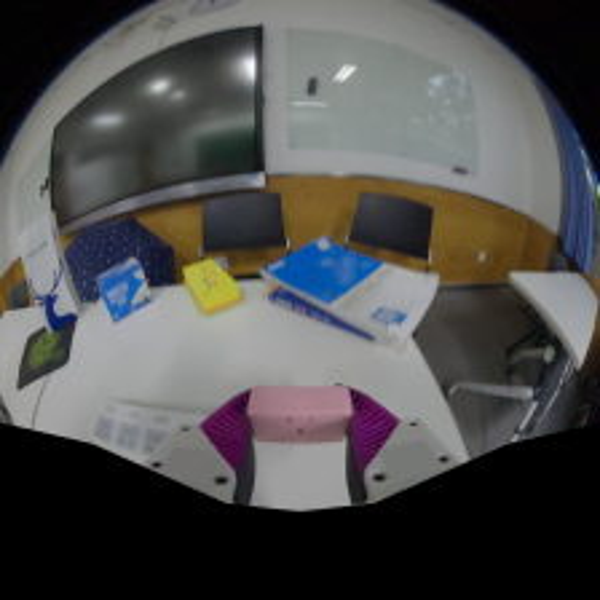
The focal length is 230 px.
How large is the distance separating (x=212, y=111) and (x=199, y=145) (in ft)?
0.73

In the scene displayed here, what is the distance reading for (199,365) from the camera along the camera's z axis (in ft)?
1.01

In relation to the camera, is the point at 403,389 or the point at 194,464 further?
the point at 403,389

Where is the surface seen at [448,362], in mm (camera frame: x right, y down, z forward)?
(950, 409, 1239)

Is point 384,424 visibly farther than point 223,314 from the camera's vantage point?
No

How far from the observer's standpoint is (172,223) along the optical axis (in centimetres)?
131.6

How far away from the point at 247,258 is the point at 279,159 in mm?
682

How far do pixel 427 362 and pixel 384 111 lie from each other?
1612mm

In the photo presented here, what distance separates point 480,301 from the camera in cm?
179.6

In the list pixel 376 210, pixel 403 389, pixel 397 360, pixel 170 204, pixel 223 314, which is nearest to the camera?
pixel 403 389

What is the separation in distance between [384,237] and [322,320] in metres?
0.94

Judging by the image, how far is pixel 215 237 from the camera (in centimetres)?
112.5

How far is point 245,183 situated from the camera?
1.17 m

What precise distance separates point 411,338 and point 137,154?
5.242ft

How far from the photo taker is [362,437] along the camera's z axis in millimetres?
90

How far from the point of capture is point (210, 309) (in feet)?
1.28

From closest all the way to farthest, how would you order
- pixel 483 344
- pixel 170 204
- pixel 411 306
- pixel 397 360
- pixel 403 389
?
1. pixel 403 389
2. pixel 397 360
3. pixel 411 306
4. pixel 170 204
5. pixel 483 344

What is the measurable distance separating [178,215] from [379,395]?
1.51 metres

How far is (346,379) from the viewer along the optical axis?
294 millimetres

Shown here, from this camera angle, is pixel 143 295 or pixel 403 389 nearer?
pixel 403 389

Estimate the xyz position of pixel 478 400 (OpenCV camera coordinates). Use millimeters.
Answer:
(1046, 597, 965)

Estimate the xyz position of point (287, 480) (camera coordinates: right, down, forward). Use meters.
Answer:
(-0.012, 0.183, 0.182)

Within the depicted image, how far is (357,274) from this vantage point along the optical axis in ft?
1.54
